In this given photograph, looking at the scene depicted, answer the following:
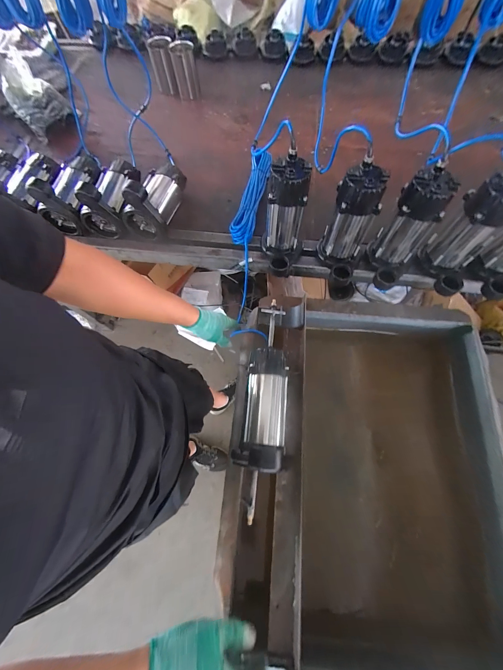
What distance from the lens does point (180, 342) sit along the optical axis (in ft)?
4.766

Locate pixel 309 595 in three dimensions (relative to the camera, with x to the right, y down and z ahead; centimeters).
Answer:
(13.6, 61.1, 57.9)

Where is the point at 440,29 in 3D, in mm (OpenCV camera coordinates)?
(393, -634, 513)

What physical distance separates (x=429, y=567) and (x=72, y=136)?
67.67 inches

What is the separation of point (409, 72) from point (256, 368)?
0.790 meters

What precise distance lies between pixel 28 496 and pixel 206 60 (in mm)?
1599

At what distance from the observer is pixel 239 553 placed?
2.171 ft

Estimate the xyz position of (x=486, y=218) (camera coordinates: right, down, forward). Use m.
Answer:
(0.477, -0.238, 0.503)

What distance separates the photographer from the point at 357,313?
0.643 meters

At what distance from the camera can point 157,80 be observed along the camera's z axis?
3.209 ft

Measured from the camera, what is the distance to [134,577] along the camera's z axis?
1061mm

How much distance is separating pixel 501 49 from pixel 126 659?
6.282 feet

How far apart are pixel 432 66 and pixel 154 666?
1811 millimetres

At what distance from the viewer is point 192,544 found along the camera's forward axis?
1139mm

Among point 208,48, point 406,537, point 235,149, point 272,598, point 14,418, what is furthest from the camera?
point 208,48

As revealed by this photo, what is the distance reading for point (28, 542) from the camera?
19.4cm

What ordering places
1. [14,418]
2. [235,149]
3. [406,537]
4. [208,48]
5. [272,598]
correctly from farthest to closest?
[208,48] > [235,149] > [406,537] > [272,598] > [14,418]

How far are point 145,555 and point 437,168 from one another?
1.696 metres

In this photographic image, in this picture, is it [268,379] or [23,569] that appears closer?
[23,569]

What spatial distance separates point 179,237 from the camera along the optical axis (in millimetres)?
762

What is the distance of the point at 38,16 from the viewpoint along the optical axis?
549mm

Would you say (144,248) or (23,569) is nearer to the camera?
(23,569)

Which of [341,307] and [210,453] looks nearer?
[341,307]
